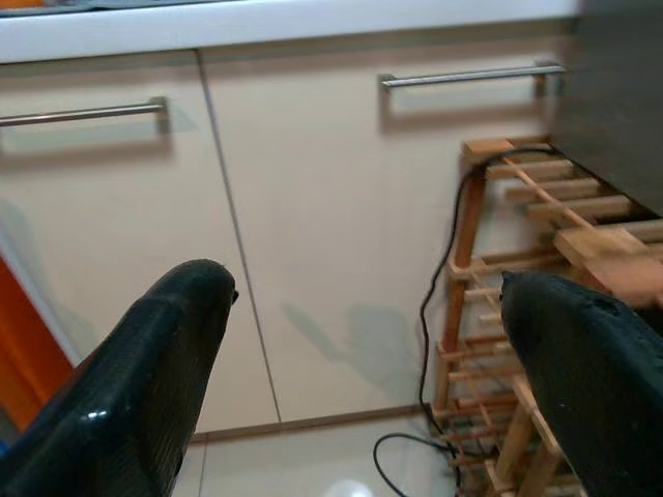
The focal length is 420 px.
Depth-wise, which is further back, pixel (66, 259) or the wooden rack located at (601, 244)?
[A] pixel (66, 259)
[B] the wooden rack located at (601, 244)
A

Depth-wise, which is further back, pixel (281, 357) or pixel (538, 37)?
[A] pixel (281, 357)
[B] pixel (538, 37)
A

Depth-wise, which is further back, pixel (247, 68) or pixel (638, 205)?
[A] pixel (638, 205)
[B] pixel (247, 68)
B

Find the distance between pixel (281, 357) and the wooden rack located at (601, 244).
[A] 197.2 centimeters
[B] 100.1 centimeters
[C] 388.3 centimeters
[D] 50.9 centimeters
D

